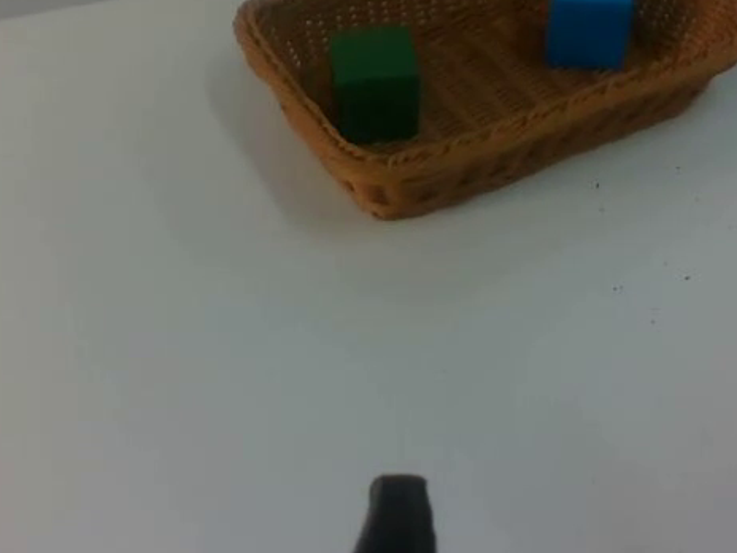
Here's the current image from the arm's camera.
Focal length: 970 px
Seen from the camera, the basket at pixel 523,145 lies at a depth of 554mm.
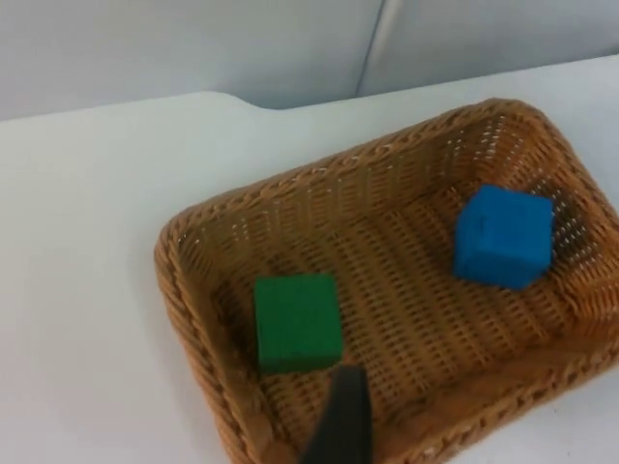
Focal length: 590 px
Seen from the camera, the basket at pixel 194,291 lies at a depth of 359mm.
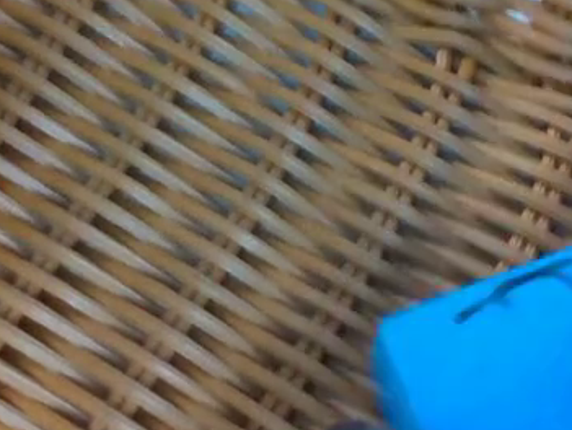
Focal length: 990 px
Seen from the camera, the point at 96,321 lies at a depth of 178mm.
